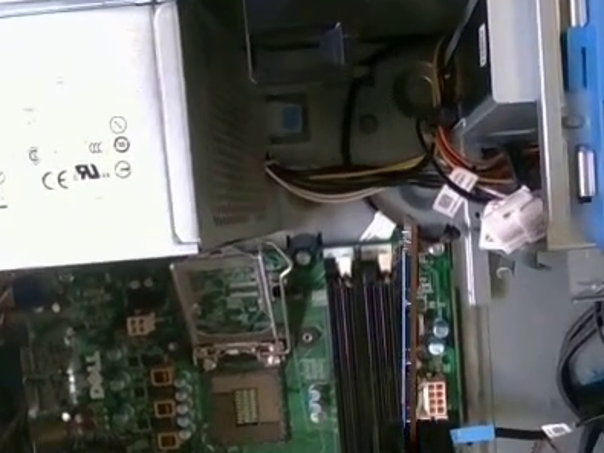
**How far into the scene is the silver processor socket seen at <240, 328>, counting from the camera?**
About 335 mm.

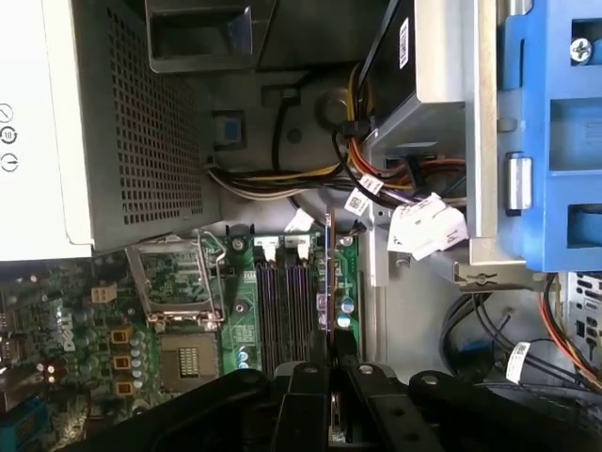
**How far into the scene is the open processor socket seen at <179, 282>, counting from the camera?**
About 252 mm.

